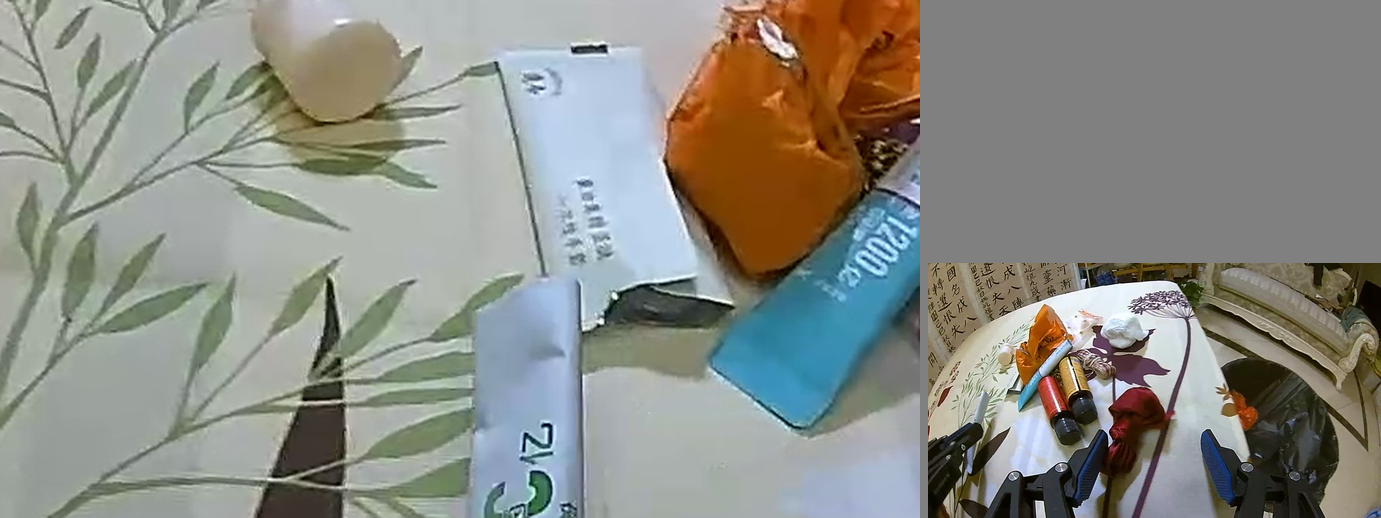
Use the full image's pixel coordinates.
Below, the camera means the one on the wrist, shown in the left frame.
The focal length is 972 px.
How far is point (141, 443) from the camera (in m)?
0.152
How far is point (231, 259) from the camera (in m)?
0.180
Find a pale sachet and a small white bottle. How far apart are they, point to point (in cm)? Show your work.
Pale sachet: at (597, 175), depth ≈ 19.1 cm
Small white bottle: at (328, 42), depth ≈ 19.7 cm
Gap in the image plane ≈ 6.4 cm
Depth gap = 19.7 - 19.1 = 0.6 cm
Straight-line distance = sqrt(gap in the image plane^2 + depth gap^2) = sqrt(6.4^2 + 0.6^2) = 6.4 cm
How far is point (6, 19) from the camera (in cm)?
23.2
